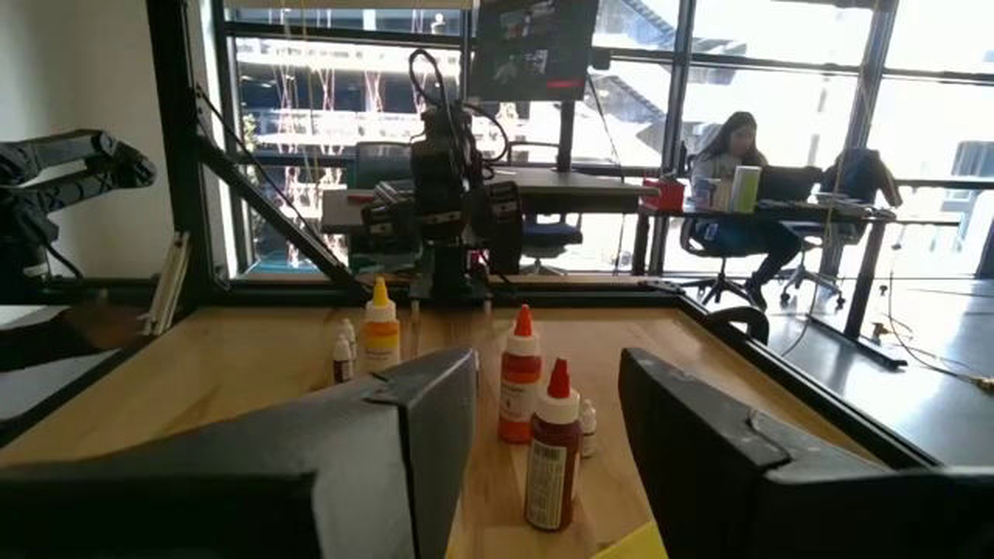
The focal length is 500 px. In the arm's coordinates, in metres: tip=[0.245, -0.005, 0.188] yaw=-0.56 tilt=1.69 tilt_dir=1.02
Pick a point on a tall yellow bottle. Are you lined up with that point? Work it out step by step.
Tall yellow bottle: at (381, 328)
Going straight down, the gripper lands: below the picture
Offset right in the picture ≈ -0.128 m
Offset up in the picture ≈ 0.352 m
Picture right, in the arm's axes = (cos(yaw), sin(yaw)) = (cos(-0.56), sin(-0.56)) = (0.847, -0.531)
Picture up, in the arm's axes = (-sin(yaw), cos(yaw)) = (0.531, 0.847)
Move = offset right × picture right + offset up × picture up = -0.128 × (0.847, -0.531) + 0.352 × (0.531, 0.847) = (0.078, 0.366) m
New position = tip + move = (0.245, -0.005) + (0.078, 0.366) = (0.323, 0.361) m
Distance to move = √(0.078² + 0.366²) = 0.374 m
Lined up (within 0.02 m)? 0.374 ≥ 0.02, so no
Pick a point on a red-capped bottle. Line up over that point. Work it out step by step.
Red-capped bottle: at (556, 434)
Going straight down, the gripper lands: below the picture
Offset right in the picture ≈ 0.023 m
Offset up in the picture ≈ 0.185 m
Picture right, in the arm's axes = (cos(yaw), sin(yaw)) = (cos(-0.56), sin(-0.56)) = (0.847, -0.531)
Picture up, in the arm's axes = (-sin(yaw), cos(yaw)) = (0.531, 0.847)
Move = offset right × picture right + offset up × picture up = 0.023 × (0.847, -0.531) + 0.185 × (0.531, 0.847) = (0.118, 0.144) m
New position = tip + move = (0.245, -0.005) + (0.118, 0.144) = (0.363, 0.139) m
Distance to move = √(0.118² + 0.144²) = 0.186 m
Lined up before moving (within 0.02 m)? 0.186 ≥ 0.02, so no
